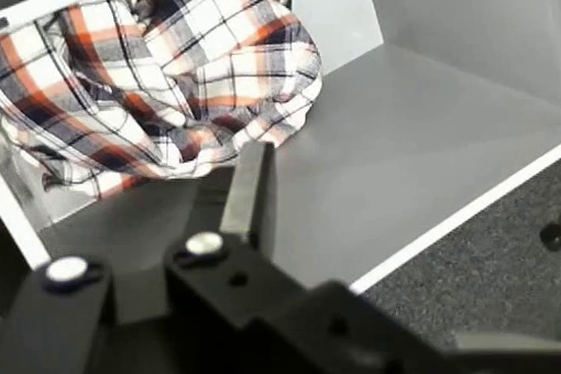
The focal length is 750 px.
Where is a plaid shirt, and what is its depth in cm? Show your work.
Position in the image: (157, 76)
Endpoints: (13, 141), (299, 23)
Size in the image = √((299 − 13)² + (141 − 23)²) = 309 px
Physical size ≈ 35.2 cm
Distance = focal length × physical size ÷ size in the image = 750 × 35.2 ÷ 309 = 85.4 cm
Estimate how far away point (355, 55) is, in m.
1.199
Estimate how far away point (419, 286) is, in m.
1.847
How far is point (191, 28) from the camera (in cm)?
84.5
